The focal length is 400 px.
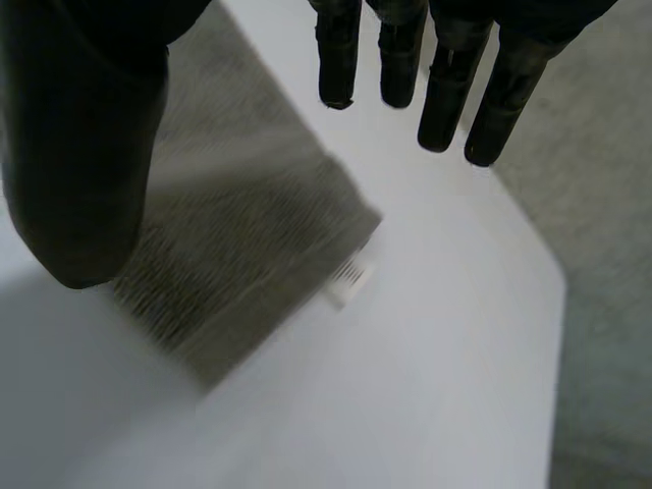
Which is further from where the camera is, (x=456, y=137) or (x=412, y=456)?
(x=456, y=137)

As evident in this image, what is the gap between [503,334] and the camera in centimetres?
38.1

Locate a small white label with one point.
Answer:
[351,280]

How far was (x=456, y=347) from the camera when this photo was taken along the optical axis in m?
0.32

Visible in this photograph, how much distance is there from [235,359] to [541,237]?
0.58m

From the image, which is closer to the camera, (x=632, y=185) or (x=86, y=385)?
(x=86, y=385)

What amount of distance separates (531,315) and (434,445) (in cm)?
26.6

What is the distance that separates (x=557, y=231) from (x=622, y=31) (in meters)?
0.27

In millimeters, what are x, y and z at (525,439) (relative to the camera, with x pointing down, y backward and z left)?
(162, -325, -165)

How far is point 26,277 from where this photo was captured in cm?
15.2

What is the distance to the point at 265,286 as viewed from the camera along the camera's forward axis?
0.738 feet

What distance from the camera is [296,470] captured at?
0.19 m

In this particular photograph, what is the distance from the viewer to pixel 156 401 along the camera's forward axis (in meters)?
0.16

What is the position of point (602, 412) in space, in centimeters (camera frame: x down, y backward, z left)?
(29.5, -68.5, -48.3)

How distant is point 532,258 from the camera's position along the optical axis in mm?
551

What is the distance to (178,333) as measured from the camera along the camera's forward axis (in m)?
0.18

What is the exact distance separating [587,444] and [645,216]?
0.44 metres

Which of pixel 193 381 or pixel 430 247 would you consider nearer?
pixel 193 381
